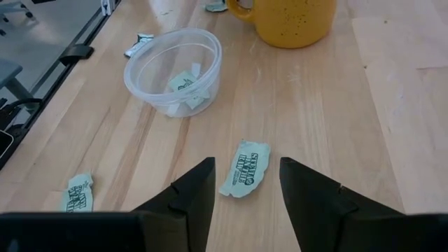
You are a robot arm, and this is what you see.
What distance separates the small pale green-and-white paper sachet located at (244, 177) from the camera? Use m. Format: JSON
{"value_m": 0.201}

